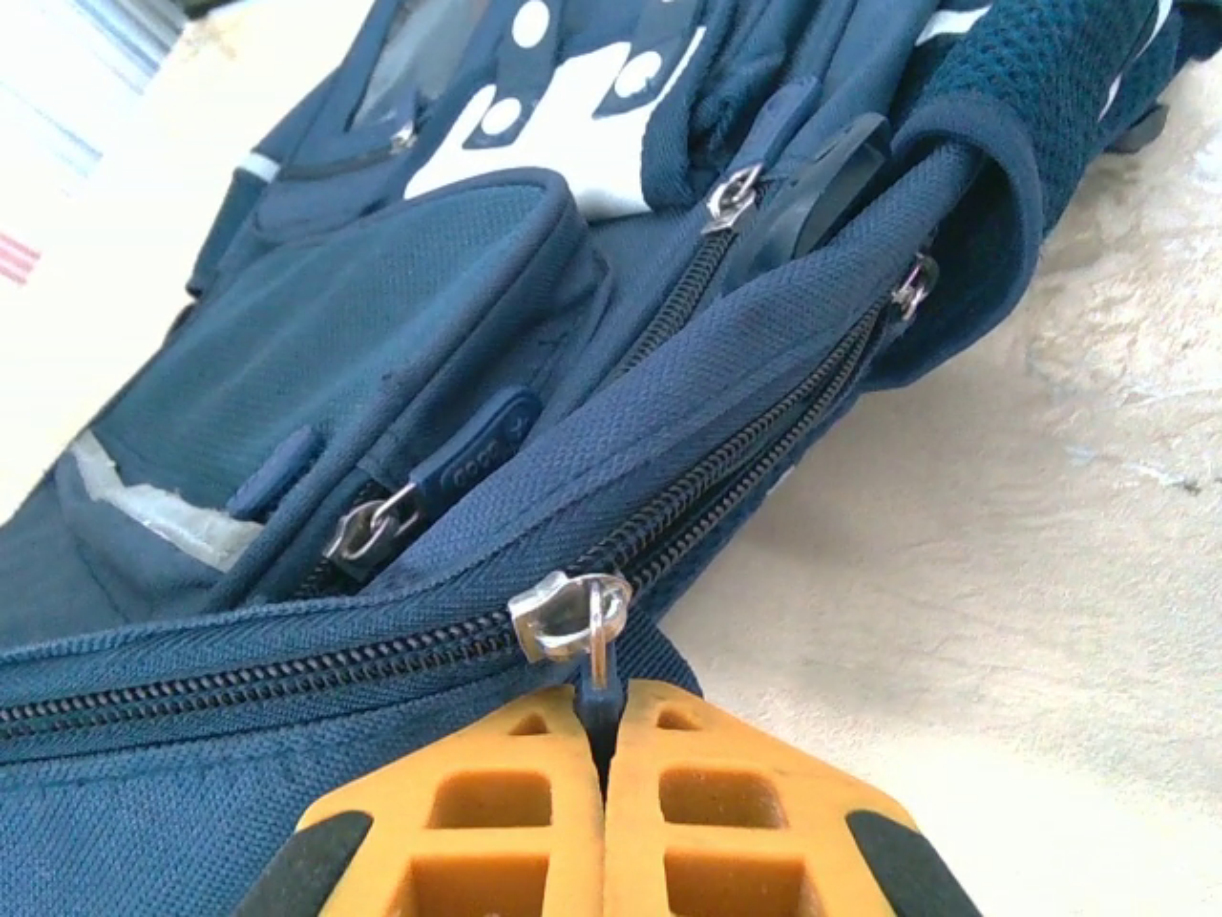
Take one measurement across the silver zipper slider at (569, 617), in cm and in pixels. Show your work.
True size ≈ 1.3 cm
Edges: (511, 600), (619, 632)
Apparent size = sqrt((619 - 511)^2 + (632 - 600)^2) = 113 px
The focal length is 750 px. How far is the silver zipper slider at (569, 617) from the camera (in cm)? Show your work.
Distance = focal length * true size / apparent size = 750 * 1.3 / 113 = 8.6 cm
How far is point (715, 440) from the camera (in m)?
0.103
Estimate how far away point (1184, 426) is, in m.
0.185
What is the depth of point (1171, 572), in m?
0.174
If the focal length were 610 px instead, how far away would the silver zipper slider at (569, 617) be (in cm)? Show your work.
Distance = focal length * true size / apparent size = 610 * 1.3 / 113 = 7.0 cm
